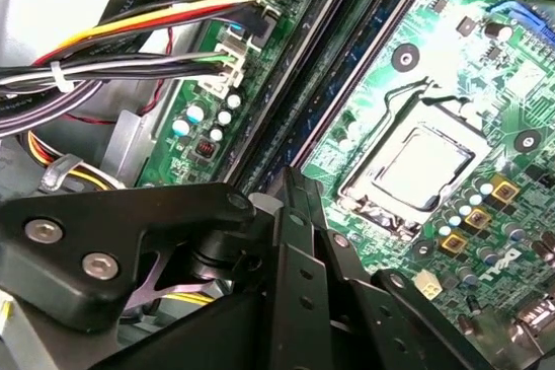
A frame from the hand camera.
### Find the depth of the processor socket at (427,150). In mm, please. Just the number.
190

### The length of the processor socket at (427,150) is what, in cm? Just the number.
7.1

